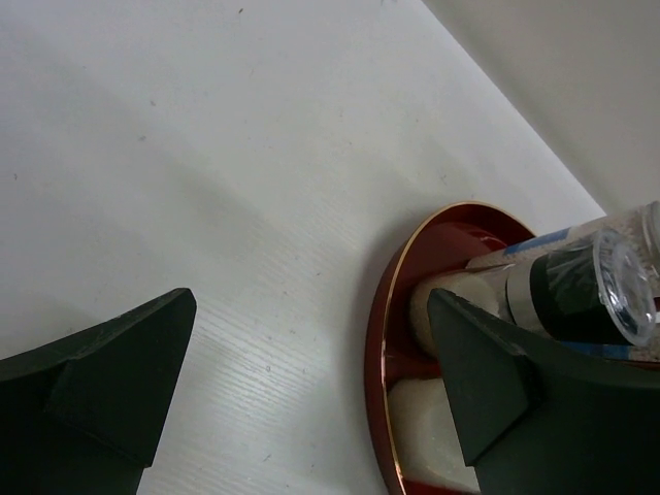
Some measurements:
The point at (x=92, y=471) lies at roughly 3.4in from the camera.
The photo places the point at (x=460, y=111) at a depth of 16.9in.
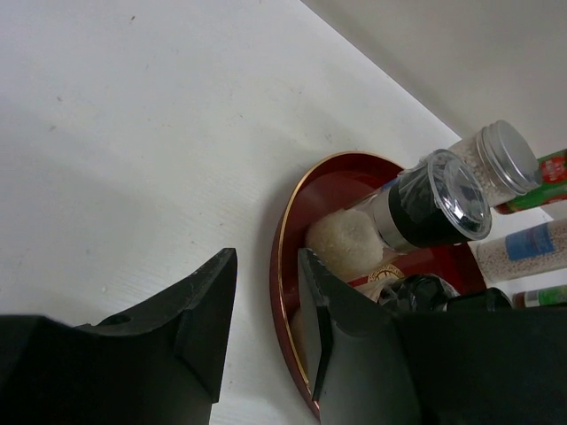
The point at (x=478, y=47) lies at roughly 19.8in from the camera.
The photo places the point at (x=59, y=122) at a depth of 9.0in.
